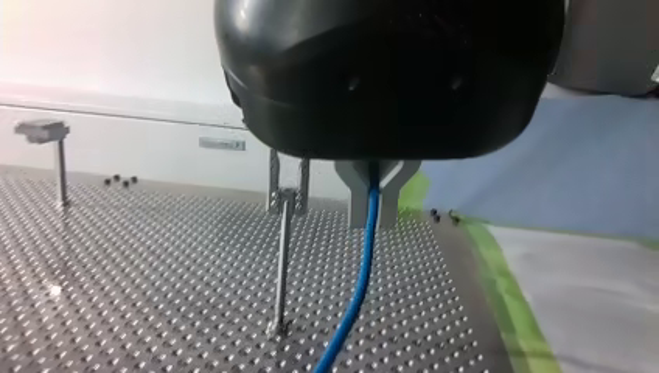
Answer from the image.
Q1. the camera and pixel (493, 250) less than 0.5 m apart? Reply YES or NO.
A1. NO.

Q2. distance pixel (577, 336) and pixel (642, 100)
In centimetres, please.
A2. 89.0 cm.

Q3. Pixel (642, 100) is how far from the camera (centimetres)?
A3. 110.3 cm.

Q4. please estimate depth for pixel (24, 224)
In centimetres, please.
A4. 56.9 cm.

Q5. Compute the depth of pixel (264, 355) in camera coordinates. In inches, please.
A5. 14.7 in.

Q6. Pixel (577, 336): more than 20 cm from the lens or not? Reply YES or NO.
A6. YES.

